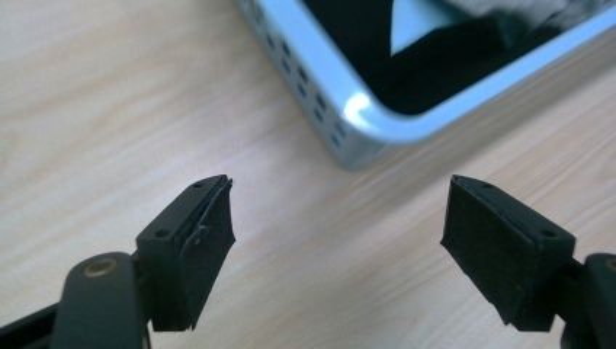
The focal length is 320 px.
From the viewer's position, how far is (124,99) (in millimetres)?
167

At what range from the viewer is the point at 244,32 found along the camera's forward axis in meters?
0.18

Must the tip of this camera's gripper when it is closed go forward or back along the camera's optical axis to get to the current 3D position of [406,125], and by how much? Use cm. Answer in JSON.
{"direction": "back", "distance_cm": 2.0}

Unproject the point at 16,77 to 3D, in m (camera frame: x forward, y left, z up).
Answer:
(0.164, 0.153, 0.051)

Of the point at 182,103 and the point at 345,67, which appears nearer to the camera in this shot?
the point at 345,67

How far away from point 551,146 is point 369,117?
0.16 meters

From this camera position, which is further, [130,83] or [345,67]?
[130,83]

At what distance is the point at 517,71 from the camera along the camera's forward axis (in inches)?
4.00

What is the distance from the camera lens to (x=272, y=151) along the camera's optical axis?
170 millimetres

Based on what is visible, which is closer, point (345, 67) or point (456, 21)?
point (345, 67)

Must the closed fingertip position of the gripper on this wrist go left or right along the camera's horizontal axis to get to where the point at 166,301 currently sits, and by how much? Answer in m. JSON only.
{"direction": "left", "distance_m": 0.040}

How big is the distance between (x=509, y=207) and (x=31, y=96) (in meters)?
0.22

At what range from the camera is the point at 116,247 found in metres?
0.15

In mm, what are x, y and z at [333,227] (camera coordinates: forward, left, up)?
(165, -13, -28)

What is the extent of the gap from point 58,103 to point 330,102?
0.15 metres

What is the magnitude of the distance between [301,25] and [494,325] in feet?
0.57

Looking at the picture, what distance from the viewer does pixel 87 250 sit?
0.492ft

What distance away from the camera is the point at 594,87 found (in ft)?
0.66

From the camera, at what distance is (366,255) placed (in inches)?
6.46

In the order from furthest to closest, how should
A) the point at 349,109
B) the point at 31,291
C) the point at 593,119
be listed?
1. the point at 593,119
2. the point at 31,291
3. the point at 349,109

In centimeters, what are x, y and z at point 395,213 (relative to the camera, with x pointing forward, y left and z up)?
(17.0, -4.7, -2.1)

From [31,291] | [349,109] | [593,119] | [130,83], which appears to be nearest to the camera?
[349,109]

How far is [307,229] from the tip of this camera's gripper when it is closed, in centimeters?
5.5

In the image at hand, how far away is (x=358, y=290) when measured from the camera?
16.0 cm

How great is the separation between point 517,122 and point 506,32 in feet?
0.17

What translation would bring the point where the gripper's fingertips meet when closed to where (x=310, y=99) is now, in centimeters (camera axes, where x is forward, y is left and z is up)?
(3.8, 0.9, 4.3)

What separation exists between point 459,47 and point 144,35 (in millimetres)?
180
